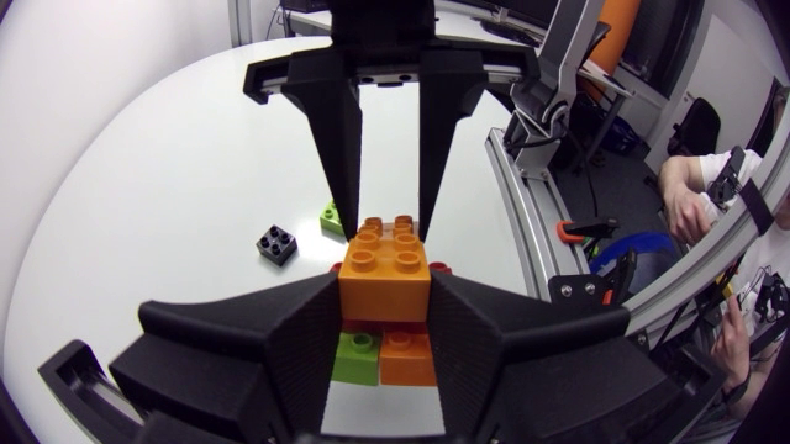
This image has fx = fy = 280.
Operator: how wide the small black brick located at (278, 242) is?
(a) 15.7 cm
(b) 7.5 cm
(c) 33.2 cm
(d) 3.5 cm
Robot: d
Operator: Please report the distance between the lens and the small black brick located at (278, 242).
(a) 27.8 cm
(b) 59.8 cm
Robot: a
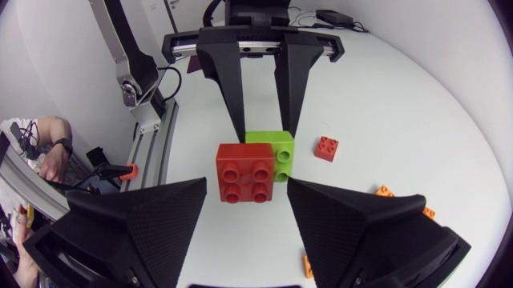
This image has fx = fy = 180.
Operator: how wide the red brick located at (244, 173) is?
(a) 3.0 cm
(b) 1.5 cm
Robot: a
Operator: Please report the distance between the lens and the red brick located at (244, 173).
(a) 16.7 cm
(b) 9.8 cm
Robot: b
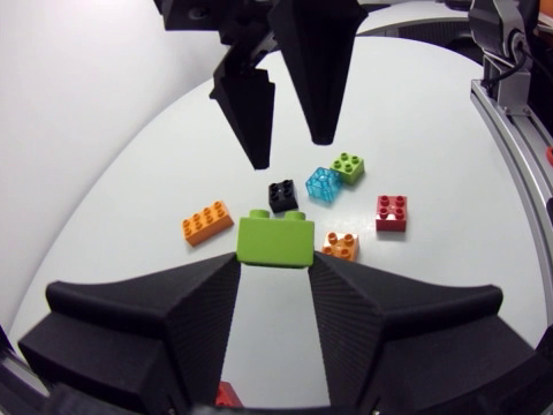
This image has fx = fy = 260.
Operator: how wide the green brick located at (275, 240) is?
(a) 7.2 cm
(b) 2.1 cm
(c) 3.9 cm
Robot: b
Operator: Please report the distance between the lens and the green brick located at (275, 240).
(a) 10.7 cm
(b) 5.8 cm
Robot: a
